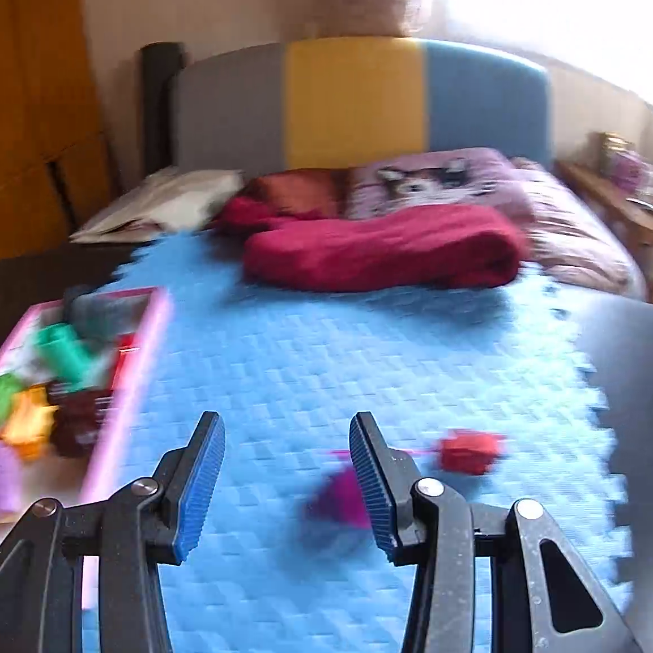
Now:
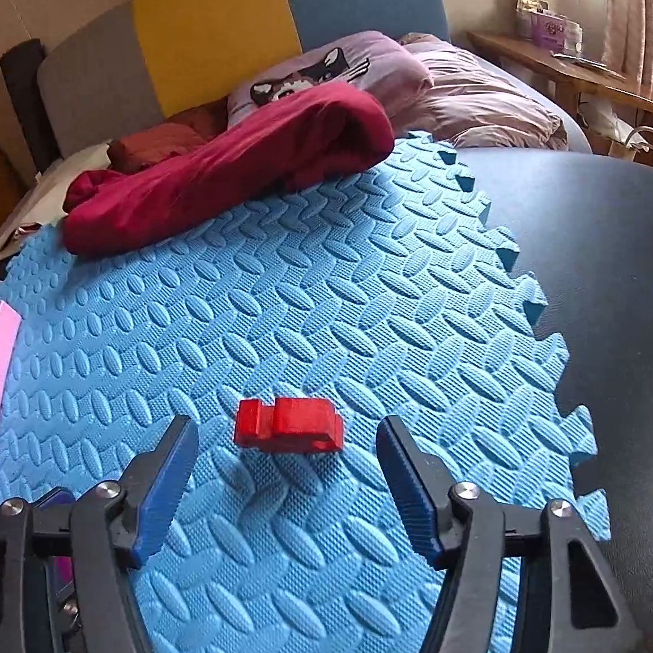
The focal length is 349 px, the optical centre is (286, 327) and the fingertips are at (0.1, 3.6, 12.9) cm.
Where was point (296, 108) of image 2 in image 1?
[466, 223]
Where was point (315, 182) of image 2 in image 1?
[466, 286]
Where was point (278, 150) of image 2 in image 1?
[457, 255]
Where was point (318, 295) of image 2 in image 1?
[451, 375]
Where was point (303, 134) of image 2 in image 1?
[475, 250]
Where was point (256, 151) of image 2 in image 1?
[442, 250]
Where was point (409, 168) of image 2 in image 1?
[525, 293]
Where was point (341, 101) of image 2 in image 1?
[505, 233]
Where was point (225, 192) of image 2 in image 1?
[406, 273]
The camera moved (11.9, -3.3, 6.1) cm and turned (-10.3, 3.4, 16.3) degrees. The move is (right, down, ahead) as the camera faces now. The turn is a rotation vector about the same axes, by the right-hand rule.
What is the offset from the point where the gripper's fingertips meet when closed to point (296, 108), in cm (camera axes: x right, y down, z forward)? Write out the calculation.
Same point in image 1: (466, 223)
Lens distortion: too large to triangulate
Depth by eye: about 24.6 cm
Right of the camera: about 0.9 cm
Down from the camera: about -18.0 cm
From the fingertips = (right, down, depth) - fingertips = (0.9, -18.0, 24.6) - (0.1, 3.6, 12.9) = (0.8, -21.6, 11.7) cm
Would closing now pinch that exact spot? no
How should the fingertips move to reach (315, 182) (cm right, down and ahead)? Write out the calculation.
Same point in image 1: (466, 286)
Lens distortion: too large to triangulate
Depth by eye: about 26.8 cm
Right of the camera: about 2.4 cm
Down from the camera: about -11.9 cm
From the fingertips = (right, down, depth) - fingertips = (2.4, -11.9, 26.8) - (0.1, 3.6, 12.9) = (2.3, -15.5, 13.9) cm
Would closing now pinch that exact spot? no
